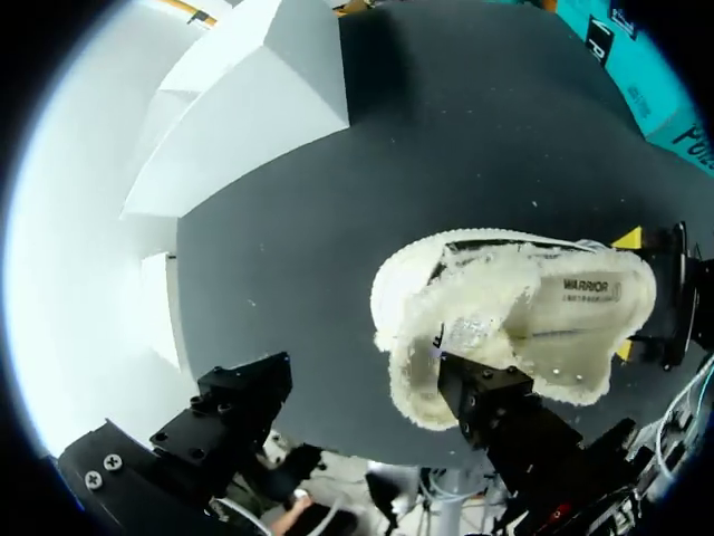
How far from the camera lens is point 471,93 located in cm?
16.8

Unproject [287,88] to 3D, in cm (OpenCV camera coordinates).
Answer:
(-6.2, -15.0, 14.0)

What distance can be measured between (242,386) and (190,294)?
390 millimetres

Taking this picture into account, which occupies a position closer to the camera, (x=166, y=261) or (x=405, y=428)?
(x=405, y=428)

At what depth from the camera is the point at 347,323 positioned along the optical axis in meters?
0.23

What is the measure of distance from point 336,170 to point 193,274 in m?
0.31

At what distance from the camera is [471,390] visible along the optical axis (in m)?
0.07

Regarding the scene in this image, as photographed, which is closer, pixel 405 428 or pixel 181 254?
pixel 405 428

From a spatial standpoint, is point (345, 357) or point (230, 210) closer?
point (345, 357)

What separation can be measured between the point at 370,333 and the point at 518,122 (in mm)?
257

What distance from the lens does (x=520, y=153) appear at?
0.16 metres

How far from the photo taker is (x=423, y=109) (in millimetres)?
189

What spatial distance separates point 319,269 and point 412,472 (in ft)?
2.99

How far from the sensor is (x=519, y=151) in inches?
6.29

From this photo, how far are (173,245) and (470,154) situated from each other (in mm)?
1011

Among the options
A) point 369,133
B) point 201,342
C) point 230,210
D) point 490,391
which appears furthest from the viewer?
point 201,342

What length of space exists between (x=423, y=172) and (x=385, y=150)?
4.5 cm

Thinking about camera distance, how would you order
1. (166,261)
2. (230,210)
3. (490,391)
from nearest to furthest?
(490,391)
(230,210)
(166,261)

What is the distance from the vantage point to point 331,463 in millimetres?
1125

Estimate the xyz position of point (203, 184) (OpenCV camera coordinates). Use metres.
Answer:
(-0.230, -0.128, 0.264)

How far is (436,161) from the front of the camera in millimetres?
190

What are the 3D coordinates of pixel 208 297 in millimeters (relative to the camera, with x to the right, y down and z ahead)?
(-252, 37, 321)

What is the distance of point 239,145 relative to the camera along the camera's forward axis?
20.5 centimetres
